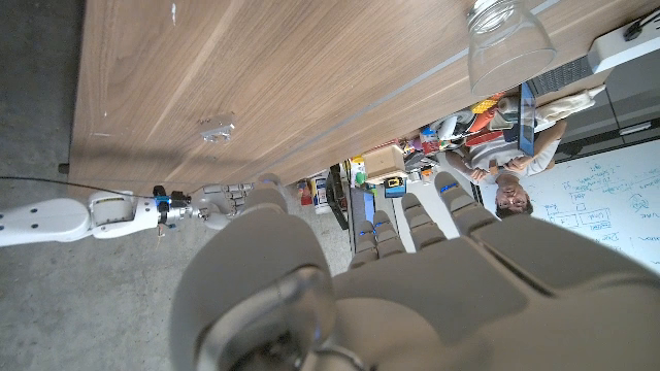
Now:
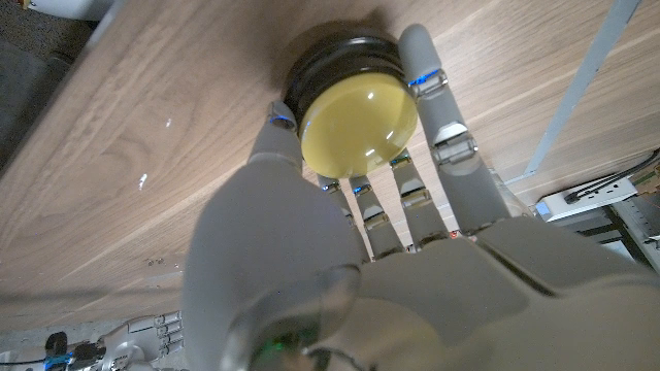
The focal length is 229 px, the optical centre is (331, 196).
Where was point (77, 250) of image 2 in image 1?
[150, 104]
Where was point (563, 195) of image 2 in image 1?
[623, 30]
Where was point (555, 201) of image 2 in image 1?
[610, 40]
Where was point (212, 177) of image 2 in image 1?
out of view
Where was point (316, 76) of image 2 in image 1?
out of view
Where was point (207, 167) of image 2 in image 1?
out of view
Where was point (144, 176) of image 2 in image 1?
[174, 7]
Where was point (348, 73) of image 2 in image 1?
out of view
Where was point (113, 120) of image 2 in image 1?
out of view
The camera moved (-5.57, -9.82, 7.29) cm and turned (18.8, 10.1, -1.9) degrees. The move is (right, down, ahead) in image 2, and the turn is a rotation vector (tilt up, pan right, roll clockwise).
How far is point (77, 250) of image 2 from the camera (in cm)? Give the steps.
Match in image 1: (150, 104)
Lens distortion: small, but non-square pixels can throw off triangulation
Depth ≈ 29.8 cm
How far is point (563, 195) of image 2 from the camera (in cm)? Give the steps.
Match in image 1: (623, 30)
Lens distortion: small, but non-square pixels can throw off triangulation
Depth ≈ 51.0 cm
